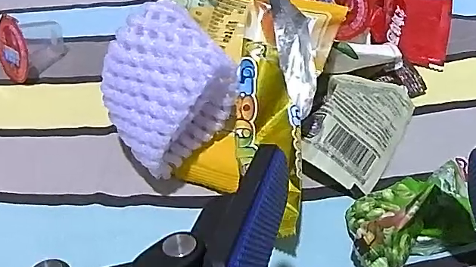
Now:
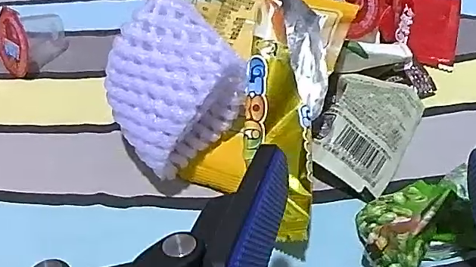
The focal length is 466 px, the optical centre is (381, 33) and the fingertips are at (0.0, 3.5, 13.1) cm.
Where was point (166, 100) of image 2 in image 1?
[160, 102]
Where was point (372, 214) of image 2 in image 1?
[361, 210]
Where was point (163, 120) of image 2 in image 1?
[157, 121]
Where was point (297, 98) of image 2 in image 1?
[287, 98]
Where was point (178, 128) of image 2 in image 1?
[171, 128]
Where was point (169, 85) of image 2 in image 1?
[163, 87]
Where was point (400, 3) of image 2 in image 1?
[391, 4]
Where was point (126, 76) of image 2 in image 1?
[122, 78]
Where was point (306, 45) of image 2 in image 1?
[295, 46]
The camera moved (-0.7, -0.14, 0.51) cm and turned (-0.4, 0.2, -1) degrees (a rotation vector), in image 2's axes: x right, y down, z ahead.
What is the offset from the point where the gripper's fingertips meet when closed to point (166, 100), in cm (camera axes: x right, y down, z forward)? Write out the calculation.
In image 1: (160, 102)
Lens distortion: too large to triangulate
Depth ~ 17.9 cm
Right of the camera ~ -9.0 cm
Down from the camera ~ 2.8 cm
From the fingertips = (right, down, depth) - fingertips = (-9.0, 2.8, 17.9) - (0.0, 3.5, 13.1) = (-9.0, -0.7, 4.8) cm
If I closed now, would that point be between the fingertips? no
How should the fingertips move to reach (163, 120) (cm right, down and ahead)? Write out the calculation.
In image 1: (157, 121)
Lens distortion: too large to triangulate
Depth ~ 17.8 cm
Right of the camera ~ -9.2 cm
Down from the camera ~ 3.7 cm
From the fingertips = (right, down, depth) - fingertips = (-9.2, 3.7, 17.8) - (0.0, 3.5, 13.1) = (-9.2, 0.2, 4.7) cm
If I closed now, would that point be between the fingertips? no
